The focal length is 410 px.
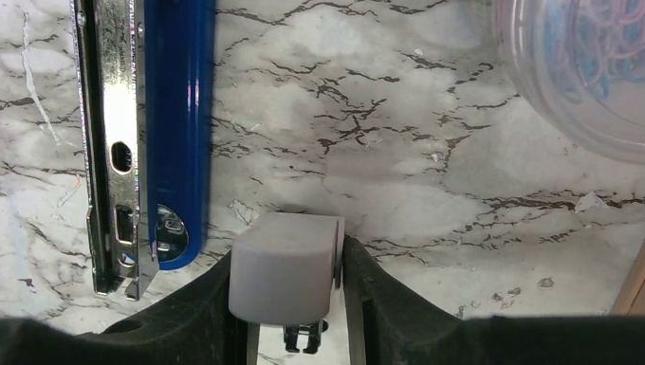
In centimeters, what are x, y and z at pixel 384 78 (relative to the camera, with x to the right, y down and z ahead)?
(1.9, -3.2, 12.8)

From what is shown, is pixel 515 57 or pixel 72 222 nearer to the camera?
pixel 515 57

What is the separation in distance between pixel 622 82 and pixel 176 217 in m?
0.135

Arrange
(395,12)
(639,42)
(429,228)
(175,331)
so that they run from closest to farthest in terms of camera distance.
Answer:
(175,331), (639,42), (395,12), (429,228)

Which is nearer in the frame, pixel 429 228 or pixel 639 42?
pixel 639 42

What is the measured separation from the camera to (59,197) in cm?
16.0

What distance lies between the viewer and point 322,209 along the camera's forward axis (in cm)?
15.3

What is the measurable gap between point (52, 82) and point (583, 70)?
154 mm

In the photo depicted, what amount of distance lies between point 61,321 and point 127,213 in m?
0.115

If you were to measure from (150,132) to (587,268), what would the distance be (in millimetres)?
162

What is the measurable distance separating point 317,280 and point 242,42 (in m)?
0.075

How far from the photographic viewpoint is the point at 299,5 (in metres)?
0.120

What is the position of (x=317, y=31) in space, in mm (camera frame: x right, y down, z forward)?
(-2, -45, 123)

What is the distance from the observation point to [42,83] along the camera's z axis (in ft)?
0.452

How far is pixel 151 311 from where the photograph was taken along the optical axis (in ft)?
0.267

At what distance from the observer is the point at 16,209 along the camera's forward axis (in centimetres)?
16.5

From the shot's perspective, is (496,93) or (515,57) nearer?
(515,57)

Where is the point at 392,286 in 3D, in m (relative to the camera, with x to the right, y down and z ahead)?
(0.016, 0.024, 0.094)

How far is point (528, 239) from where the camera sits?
0.152 metres

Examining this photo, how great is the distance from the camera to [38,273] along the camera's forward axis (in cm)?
18.2

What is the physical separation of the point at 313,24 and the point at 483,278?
0.114 meters

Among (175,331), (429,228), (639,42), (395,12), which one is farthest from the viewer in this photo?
(429,228)

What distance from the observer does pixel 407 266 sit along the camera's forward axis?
0.533 feet
